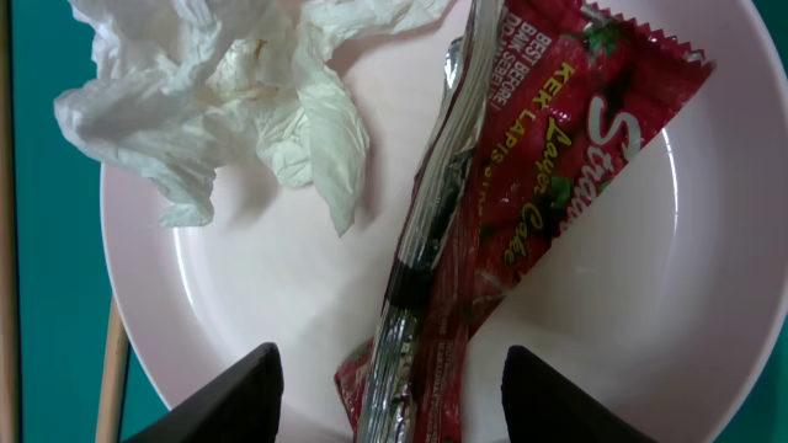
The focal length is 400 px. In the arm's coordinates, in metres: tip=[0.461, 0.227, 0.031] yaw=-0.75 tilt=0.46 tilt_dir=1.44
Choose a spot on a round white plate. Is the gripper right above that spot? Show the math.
Round white plate: at (647, 307)
Where the gripper would land: (415, 331)
Gap right in the picture ≈ 0.061 m
Gap up in the picture ≈ 0.013 m
Picture right, in the arm's axes = (cos(yaw), sin(yaw)) = (cos(-0.75), sin(-0.75)) = (0.732, -0.682)
Picture up, in the arm's axes = (-sin(yaw), cos(yaw)) = (0.682, 0.732)
Move = gap right · picture right + gap up · picture up = 0.061 · (0.732, -0.682) + 0.013 · (0.682, 0.732) = (0.054, -0.032) m
New position = tip + move = (0.461, 0.227) + (0.054, -0.032) = (0.515, 0.195) m
Distance to move = √(0.054² + (-0.032)²) = 0.063 m
Lined up (within 0.02 m)? 0.063 ≥ 0.02, so no
